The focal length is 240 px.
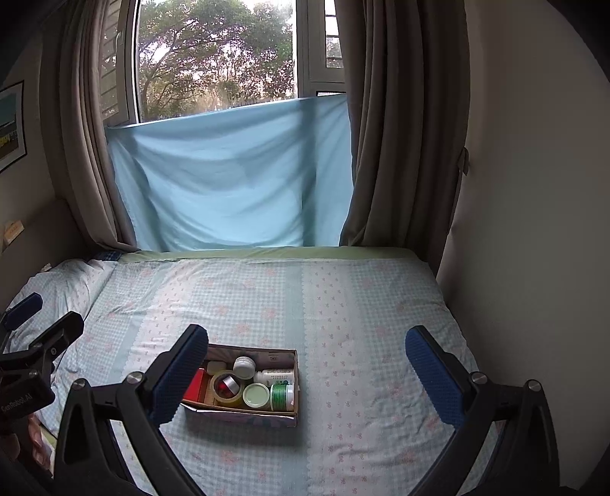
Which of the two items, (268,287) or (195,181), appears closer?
(268,287)

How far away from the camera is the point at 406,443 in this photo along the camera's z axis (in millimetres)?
398

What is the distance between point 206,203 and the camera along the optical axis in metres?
1.118

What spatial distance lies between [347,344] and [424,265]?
1.758ft

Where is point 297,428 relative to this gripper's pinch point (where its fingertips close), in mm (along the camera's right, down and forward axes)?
(-21, 373, 337)

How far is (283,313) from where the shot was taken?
29.69 inches

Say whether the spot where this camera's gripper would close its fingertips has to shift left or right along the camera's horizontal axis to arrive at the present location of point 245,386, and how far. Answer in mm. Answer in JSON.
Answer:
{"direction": "left", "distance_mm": 156}

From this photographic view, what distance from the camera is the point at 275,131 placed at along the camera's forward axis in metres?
0.914

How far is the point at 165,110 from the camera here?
2.724 ft

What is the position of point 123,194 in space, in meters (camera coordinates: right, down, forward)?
(-1.089, -0.399, 1.045)

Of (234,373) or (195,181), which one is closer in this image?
(234,373)

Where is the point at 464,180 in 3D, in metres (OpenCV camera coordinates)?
(0.665, -0.337, 0.766)

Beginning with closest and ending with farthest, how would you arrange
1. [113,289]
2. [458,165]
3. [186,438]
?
[186,438] → [458,165] → [113,289]

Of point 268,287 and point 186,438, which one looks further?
point 268,287

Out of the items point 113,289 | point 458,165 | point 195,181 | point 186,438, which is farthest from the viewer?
point 195,181

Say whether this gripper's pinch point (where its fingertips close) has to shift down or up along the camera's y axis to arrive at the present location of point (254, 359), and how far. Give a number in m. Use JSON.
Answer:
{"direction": "down", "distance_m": 0.221}

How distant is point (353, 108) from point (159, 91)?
949mm

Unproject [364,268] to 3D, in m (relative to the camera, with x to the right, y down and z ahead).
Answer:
(0.232, 0.031, 0.904)

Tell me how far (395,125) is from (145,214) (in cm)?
137.5

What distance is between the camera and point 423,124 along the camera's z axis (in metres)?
0.705

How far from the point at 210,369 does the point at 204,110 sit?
42.50 inches

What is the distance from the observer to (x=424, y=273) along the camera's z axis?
2.913 ft

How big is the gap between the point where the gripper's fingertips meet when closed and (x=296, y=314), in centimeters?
63.6

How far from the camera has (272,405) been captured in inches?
18.57

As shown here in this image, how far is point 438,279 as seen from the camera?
41.04 inches

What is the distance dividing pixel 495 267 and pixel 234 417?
36.93 inches

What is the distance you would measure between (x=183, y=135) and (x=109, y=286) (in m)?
0.815
